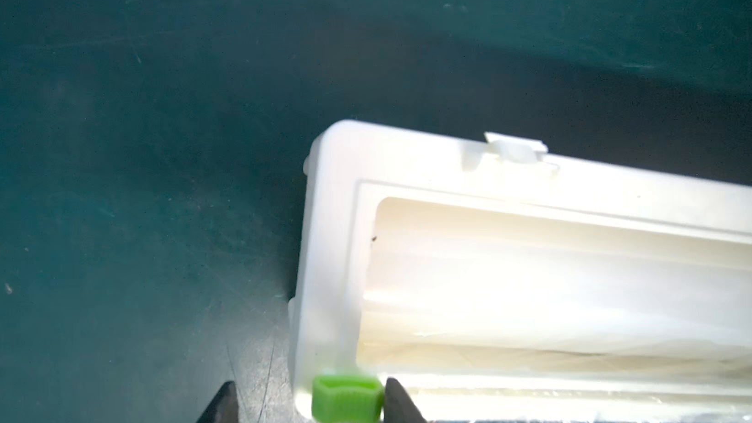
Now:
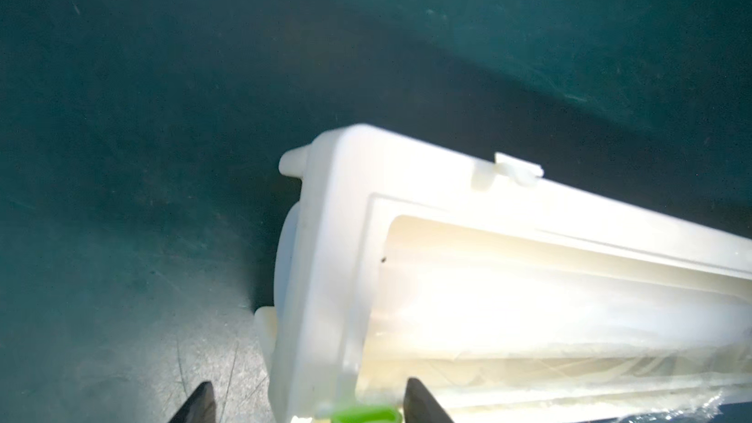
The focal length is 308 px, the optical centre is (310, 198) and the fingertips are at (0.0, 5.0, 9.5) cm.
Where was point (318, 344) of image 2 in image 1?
[316, 315]
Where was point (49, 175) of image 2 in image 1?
[124, 189]
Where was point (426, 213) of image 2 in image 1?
[414, 195]
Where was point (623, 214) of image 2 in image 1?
[663, 185]
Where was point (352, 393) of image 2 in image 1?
[353, 361]
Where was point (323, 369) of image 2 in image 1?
[323, 337]
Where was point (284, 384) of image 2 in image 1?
[296, 352]
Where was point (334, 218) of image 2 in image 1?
[324, 203]
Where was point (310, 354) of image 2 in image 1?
[310, 323]
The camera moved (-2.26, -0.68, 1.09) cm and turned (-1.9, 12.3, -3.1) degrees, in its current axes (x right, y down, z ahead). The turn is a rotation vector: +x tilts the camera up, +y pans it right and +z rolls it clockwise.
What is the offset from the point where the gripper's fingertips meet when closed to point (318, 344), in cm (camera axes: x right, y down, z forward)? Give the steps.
Same point in image 1: (316, 315)
Lens distortion: small
Corrected for the turn = (316, 315) rotated by (1.9, -12.3, 3.1) degrees = (243, 304)
Disparity in x = 243 - 318 = -75 px
Pixels from centre = 243 - 310 = -67 px
Depth = (focal length * move right - pixels from centre * move ahead) / disparity = (308 * (-2.26) - (-67) * 1.09) / (-75) = (-696.08 - (-73.03)) / (-75) = -623.05 / (-75) = 8.3 cm
Right of the camera: about 0.2 cm
Down from the camera: about 3.7 cm
From the fingertips = (right, down, depth) - fingertips = (0.2, 3.7, 8.3) - (0.0, 5.0, 9.5) = (0.2, -1.3, -1.2) cm
Would the fingertips close on that exact spot? maybe
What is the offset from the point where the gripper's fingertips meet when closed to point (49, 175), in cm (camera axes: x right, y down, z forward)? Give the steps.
Same point in image 1: (124, 189)
Lens distortion: small
Corrected for the turn = (124, 189) rotated by (1.9, -12.3, 3.1) degrees = (19, 162)
Disparity in x = 19 - 49 = -30 px
Pixels from centre = 19 - 310 = -291 px
Depth = (focal length * move right - pixels from centre * move ahead) / disparity = (308 * (-2.26) - (-291) * 1.09) / (-30) = (-696.08 - (-317.19)) / (-30) = -378.89 / (-30) = 12.6 cm
Right of the camera = (x - centre x) * depth / focal length = (49 - 310) * 12.6 / 308 = -10.7 cm
Down from the camera = (y - centre y) * depth / focal length = (175 - 198) * 12.6 / 308 = -0.9 cm
From the fingertips = (right, down, depth) - fingertips = (-10.7, -0.9, 12.6) - (0.0, 5.0, 9.5) = (-10.7, -5.9, 3.1) cm
Would the fingertips close on that exact spot? no
